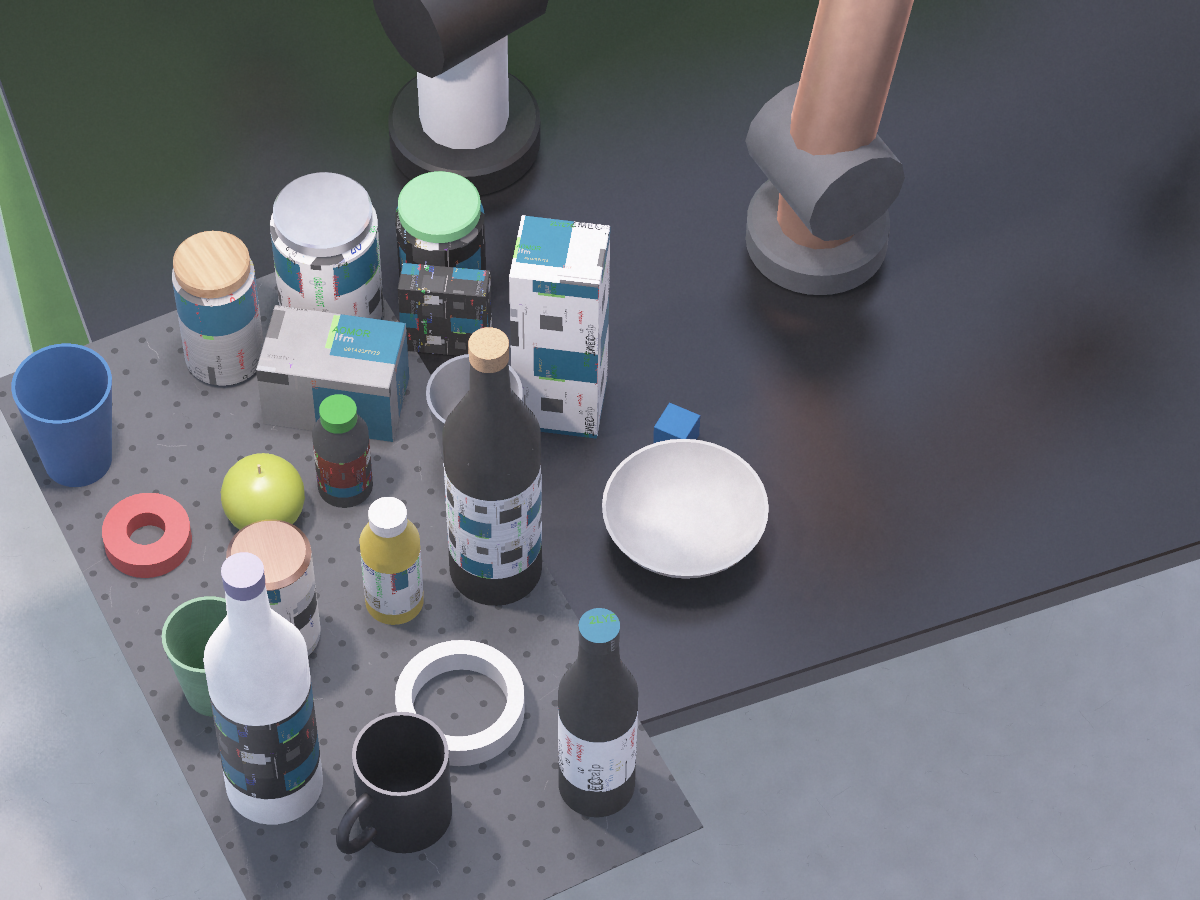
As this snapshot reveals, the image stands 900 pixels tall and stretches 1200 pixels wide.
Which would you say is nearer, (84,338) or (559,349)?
(559,349)

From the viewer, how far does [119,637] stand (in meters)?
2.545

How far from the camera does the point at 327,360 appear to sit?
8.574 feet

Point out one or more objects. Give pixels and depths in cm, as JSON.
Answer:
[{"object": "cup", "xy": [67, 411], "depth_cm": 263.8}]

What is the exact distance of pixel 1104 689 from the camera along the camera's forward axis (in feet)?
10.807

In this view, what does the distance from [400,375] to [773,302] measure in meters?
0.342

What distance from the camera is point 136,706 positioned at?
3271 millimetres

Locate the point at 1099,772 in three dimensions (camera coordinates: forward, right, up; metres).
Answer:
(3.236, 0.512, -0.331)

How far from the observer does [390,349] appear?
2.620 metres

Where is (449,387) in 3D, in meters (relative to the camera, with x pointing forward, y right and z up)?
(2.606, -0.124, 0.052)

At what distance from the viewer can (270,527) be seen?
8.075ft

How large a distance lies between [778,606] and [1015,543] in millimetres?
208

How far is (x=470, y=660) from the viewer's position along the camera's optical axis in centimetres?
251.8

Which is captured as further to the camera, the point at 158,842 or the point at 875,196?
the point at 158,842

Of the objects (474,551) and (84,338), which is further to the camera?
(84,338)

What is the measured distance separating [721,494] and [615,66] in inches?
19.45

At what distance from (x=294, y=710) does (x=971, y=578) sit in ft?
1.953

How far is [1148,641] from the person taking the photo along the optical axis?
332.9cm
